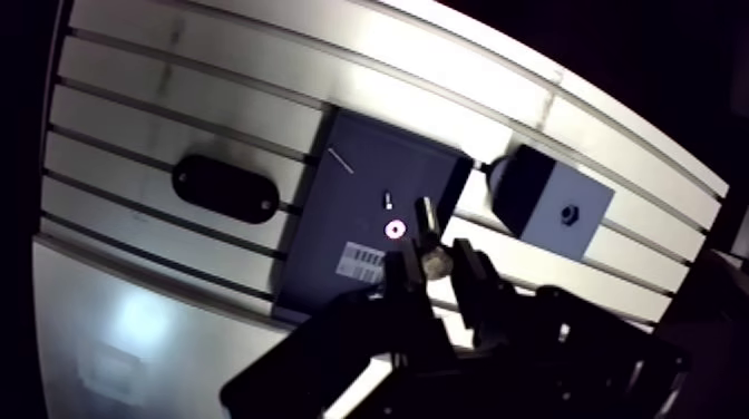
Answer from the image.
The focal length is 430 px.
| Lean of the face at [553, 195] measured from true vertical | 89° |
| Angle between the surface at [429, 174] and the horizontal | 0° |
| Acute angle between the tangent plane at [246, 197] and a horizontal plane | 25° |
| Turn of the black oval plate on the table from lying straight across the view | 25° |
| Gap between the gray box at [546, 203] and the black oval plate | 19 centimeters |
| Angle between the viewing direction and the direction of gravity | 21° |
